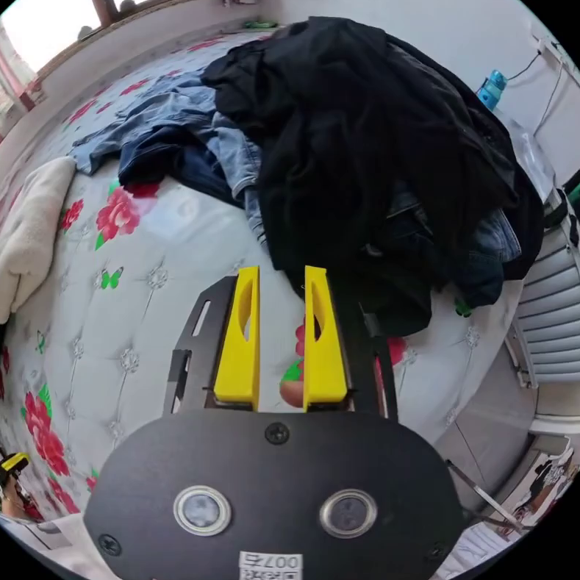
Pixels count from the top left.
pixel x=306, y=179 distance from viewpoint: 15.1 cm
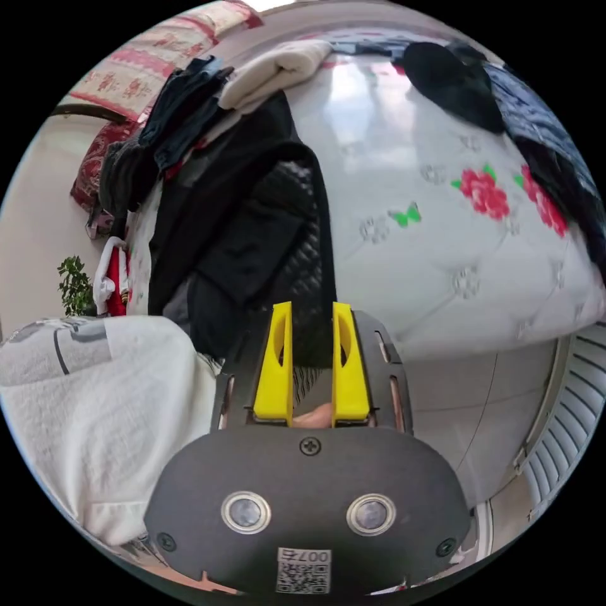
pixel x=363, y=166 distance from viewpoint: 15.3 cm
